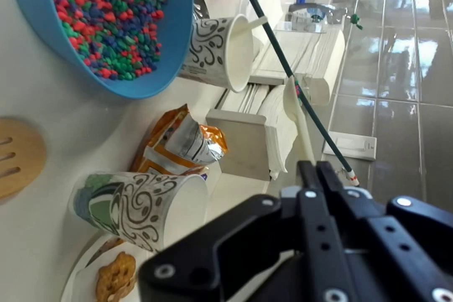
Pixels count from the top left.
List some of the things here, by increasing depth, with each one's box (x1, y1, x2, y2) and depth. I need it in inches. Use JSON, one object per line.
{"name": "patterned paper cup", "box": [68, 172, 208, 252], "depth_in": 10.4}
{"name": "colorful pebble", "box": [53, 0, 167, 80], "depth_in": 11.1}
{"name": "white plate", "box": [60, 234, 114, 302], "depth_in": 12.3}
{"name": "white plate", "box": [71, 242, 152, 302], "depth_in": 12.5}
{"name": "patterned paper cup", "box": [179, 15, 254, 92], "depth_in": 12.8}
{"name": "blue bowl", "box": [17, 0, 193, 99], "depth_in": 13.0}
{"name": "orange snack bag", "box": [130, 104, 228, 175], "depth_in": 14.8}
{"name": "dark green stick", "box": [250, 0, 355, 178], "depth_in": 15.6}

